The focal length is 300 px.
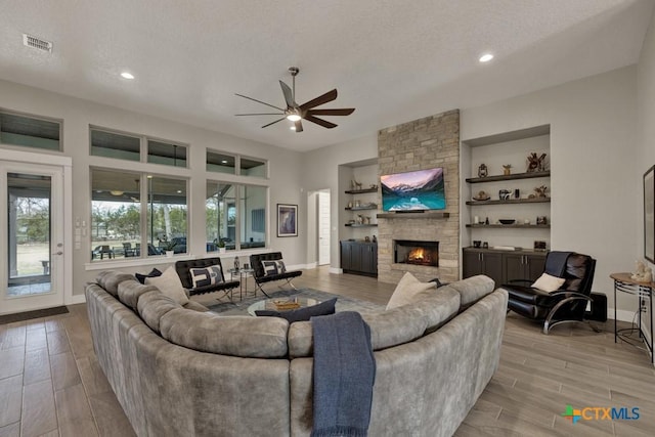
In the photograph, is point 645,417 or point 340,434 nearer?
point 340,434

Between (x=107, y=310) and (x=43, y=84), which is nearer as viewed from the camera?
(x=107, y=310)

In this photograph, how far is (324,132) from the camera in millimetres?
6988

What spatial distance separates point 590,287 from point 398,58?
3765 mm

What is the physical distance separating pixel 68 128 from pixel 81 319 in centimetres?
323

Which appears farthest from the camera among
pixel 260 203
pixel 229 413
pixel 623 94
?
pixel 260 203

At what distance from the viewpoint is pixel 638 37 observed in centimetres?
342

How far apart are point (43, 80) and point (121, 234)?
8.99 feet

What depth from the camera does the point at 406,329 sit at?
1.59 meters

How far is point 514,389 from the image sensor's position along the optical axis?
2.43m

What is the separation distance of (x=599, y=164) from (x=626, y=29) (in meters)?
1.76

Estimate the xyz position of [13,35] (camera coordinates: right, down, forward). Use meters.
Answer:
(-3.54, -2.07, 3.34)

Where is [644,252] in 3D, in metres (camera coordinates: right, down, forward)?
(3.91, 0.42, 3.65)

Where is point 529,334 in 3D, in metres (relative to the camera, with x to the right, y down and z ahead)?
(2.48, 1.42, 3.62)

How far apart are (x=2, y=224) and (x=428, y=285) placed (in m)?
6.08

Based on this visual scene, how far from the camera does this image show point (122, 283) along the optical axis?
7.97 feet

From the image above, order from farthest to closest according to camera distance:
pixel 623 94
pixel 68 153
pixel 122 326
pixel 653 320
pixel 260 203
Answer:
pixel 260 203 → pixel 68 153 → pixel 623 94 → pixel 653 320 → pixel 122 326

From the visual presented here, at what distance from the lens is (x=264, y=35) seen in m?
3.32

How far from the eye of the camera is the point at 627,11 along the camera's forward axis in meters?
2.98

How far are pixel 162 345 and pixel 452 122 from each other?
19.3 feet

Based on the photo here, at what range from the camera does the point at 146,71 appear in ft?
13.5

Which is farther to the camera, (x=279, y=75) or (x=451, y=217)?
(x=451, y=217)

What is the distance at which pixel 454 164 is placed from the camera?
5.70 m
